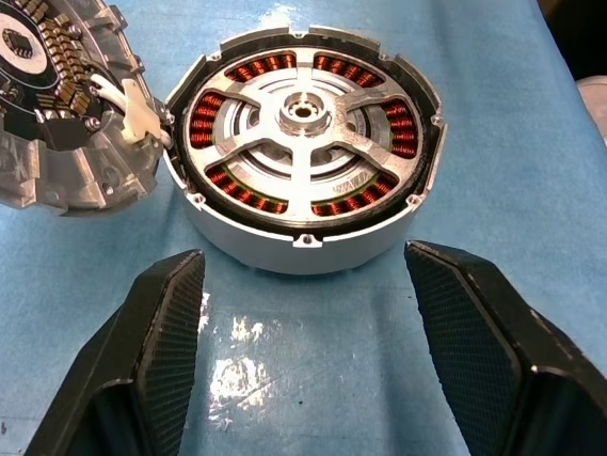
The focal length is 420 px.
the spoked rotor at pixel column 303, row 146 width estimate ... 0.080 metres
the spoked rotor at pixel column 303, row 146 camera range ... 0.127 metres
